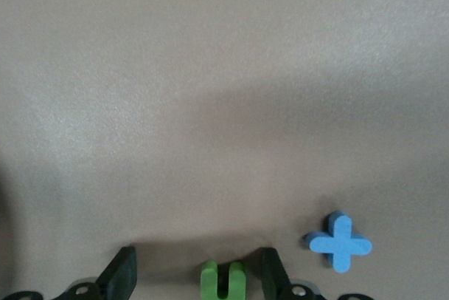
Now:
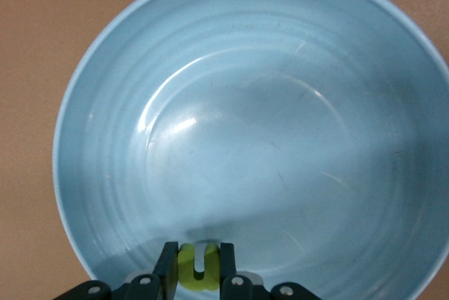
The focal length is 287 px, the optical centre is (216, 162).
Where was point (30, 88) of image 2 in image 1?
out of view
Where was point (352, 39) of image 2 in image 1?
out of view
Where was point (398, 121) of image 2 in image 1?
out of view
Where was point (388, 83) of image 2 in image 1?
out of view
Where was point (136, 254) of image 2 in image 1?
out of view
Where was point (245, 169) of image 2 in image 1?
out of view
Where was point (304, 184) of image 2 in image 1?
out of view
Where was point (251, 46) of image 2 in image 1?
out of view
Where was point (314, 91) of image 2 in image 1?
out of view
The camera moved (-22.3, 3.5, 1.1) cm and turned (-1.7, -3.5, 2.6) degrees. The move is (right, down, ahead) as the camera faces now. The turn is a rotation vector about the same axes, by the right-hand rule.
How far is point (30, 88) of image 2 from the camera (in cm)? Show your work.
Same point in image 1: out of view, so can't triangulate
Depth by eye ≈ 16.7 cm
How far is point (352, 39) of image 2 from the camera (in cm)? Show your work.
Same point in image 1: out of view, so can't triangulate
Depth by eye ≈ 13.3 cm
